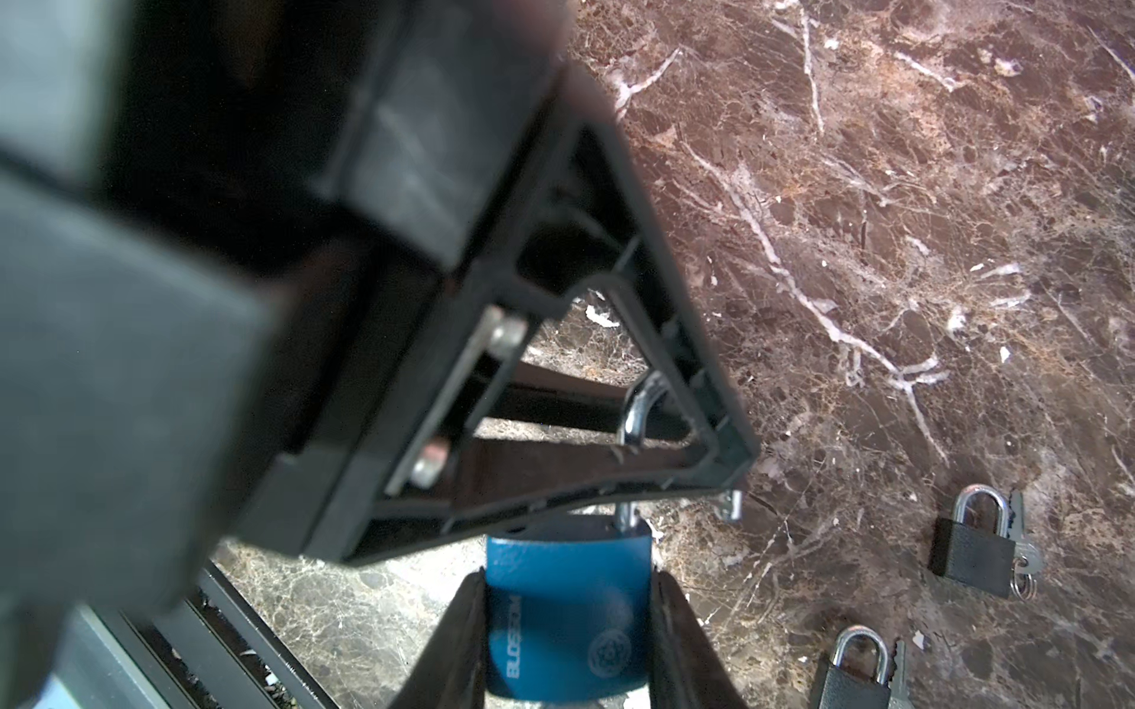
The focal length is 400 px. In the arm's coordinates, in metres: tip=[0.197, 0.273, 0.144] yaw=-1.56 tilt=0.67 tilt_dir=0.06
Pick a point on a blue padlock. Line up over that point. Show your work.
Blue padlock: at (568, 607)
Going straight down, the gripper lands at: (558, 595)
Offset right in the picture ≈ 0.003 m
Offset up in the picture ≈ 0.002 m
Picture right, in the arm's axes = (cos(yaw), sin(yaw)) = (cos(-1.56), sin(-1.56)) = (0.011, -1.000)
Picture up, in the arm's axes = (-sin(yaw), cos(yaw)) = (1.000, 0.011)
Move = offset right · picture right + offset up · picture up = 0.003 · (0.011, -1.000) + 0.002 · (1.000, 0.011) = (0.002, -0.003) m
New position = tip + move = (0.197, 0.273) + (0.002, -0.003) = (0.199, 0.270) m
Length of the move = √(0.002² + (-0.003)²) = 0.004 m
Lined up to begin with (within 0.02 m)? 0.004 < 0.02, so yes
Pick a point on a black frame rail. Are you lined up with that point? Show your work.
Black frame rail: at (246, 638)
Going straight down, the gripper lands at: (558, 595)
Offset right in the picture ≈ -0.181 m
Offset up in the picture ≈ -0.062 m
Picture right, in the arm's axes = (cos(yaw), sin(yaw)) = (cos(-1.56), sin(-1.56)) = (0.011, -1.000)
Picture up, in the arm's axes = (-sin(yaw), cos(yaw)) = (1.000, 0.011)
Move = offset right · picture right + offset up · picture up = -0.181 · (0.011, -1.000) + (-0.062) · (1.000, 0.011) = (-0.064, 0.180) m
New position = tip + move = (0.197, 0.273) + (-0.064, 0.180) = (0.133, 0.453) m
Length of the move = √((-0.064)² + 0.180²) = 0.191 m
Lined up (within 0.02 m)? 0.191 ≥ 0.02, so no
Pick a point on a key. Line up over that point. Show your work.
Key: at (1023, 553)
Going straight down, the gripper lands at: (558, 595)
Offset right in the picture ≈ 0.242 m
Offset up in the picture ≈ -0.019 m, ignoring height (the point only appears above the landing spot because of the viewpoint)
Picture right, in the arm's axes = (cos(yaw), sin(yaw)) = (cos(-1.56), sin(-1.56)) = (0.011, -1.000)
Picture up, in the arm's axes = (-sin(yaw), cos(yaw)) = (1.000, 0.011)
Move = offset right · picture right + offset up · picture up = 0.242 · (0.011, -1.000) + (-0.019) · (1.000, 0.011) = (-0.016, -0.242) m
New position = tip + move = (0.197, 0.273) + (-0.016, -0.242) = (0.181, 0.031) m
Length of the move = √((-0.016)² + (-0.242)²) = 0.243 m
Lined up to begin with (within 0.02 m)? 0.243 ≥ 0.02, so no
